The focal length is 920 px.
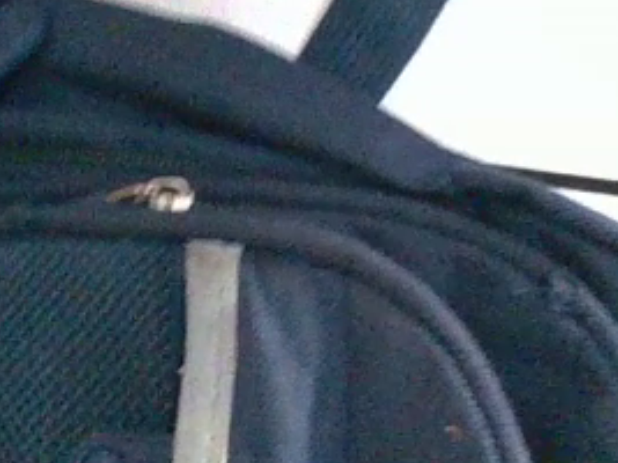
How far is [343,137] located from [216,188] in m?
0.027

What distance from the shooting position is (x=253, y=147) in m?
0.186

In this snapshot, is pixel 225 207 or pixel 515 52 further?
pixel 515 52

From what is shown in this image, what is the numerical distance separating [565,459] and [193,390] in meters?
0.061

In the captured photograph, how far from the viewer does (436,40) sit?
22.5cm

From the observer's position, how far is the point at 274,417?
0.459ft

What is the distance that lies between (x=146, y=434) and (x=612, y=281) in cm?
8.2

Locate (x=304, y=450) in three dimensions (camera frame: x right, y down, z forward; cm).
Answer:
(-0.1, 3.3, 13.8)

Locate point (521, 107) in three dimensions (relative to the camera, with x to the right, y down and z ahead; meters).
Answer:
(0.050, -0.029, 0.215)

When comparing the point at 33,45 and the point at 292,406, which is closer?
the point at 292,406

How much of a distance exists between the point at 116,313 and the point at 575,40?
0.128 m

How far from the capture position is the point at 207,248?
0.513ft

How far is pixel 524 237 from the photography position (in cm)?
16.2

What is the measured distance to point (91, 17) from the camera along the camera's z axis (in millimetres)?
205

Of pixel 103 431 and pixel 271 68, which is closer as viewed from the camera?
pixel 103 431

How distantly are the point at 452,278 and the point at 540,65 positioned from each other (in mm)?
79

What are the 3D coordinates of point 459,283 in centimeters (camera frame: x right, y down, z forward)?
(2.7, 0.9, 16.2)

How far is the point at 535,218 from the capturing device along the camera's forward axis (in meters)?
0.162

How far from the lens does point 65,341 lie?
15.9cm

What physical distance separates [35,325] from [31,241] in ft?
0.052

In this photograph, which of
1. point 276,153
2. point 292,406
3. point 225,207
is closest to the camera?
point 292,406

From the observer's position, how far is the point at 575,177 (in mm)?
208

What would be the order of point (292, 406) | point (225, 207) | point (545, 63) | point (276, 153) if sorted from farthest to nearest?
point (545, 63) > point (276, 153) > point (225, 207) > point (292, 406)
